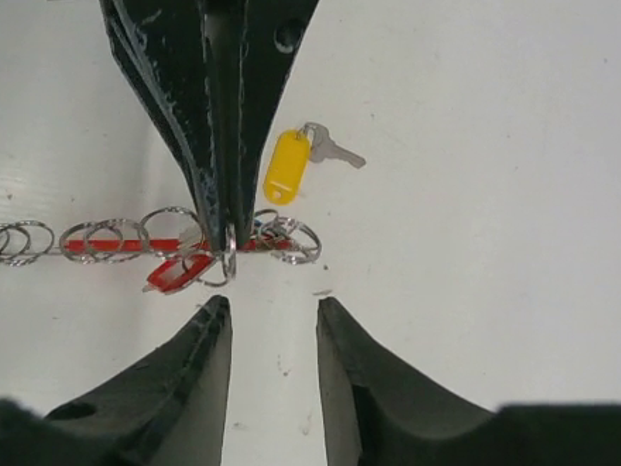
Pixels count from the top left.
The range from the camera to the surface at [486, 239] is 44.8 centimetres.
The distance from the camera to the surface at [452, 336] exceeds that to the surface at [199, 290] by 11.4 centimetres.
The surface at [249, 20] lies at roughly 12.6 centimetres from the camera.
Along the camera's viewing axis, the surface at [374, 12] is 38.6 centimetres out.
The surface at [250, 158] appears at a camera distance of 15.9 centimetres.
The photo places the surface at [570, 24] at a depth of 51.3 centimetres.
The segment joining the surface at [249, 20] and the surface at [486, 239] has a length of 36.1 centimetres.
